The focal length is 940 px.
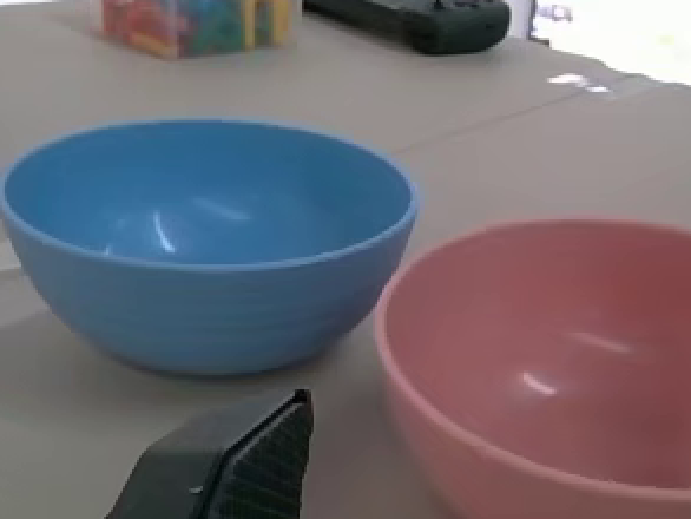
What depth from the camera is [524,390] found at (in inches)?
11.87

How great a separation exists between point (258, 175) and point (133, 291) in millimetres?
117

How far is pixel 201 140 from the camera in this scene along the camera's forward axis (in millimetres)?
398

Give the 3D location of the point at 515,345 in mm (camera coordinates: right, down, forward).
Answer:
(58, 30, 312)

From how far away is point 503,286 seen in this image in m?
0.310

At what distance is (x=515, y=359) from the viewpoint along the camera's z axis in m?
0.310

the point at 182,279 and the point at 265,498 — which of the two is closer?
the point at 265,498

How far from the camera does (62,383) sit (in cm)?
31.4

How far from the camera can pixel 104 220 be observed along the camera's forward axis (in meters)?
0.381

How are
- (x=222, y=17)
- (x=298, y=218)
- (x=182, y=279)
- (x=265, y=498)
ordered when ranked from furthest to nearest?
(x=222, y=17) > (x=298, y=218) > (x=182, y=279) > (x=265, y=498)

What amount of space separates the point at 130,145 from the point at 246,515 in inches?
13.00

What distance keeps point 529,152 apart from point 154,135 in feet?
0.800

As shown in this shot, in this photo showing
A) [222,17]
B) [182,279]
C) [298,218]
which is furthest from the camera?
[222,17]

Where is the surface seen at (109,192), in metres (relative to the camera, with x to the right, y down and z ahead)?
(-0.091, -0.025, 0.387)

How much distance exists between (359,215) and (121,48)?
16.28 inches

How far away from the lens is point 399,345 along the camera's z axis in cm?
26.6

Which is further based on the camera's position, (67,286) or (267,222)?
(267,222)

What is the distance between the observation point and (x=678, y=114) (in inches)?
25.99

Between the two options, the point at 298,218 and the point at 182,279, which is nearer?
the point at 182,279

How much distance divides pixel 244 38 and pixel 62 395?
1.517 feet

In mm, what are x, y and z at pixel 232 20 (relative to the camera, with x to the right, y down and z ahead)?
(-78, -171, 709)

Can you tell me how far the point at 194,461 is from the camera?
0.079 metres
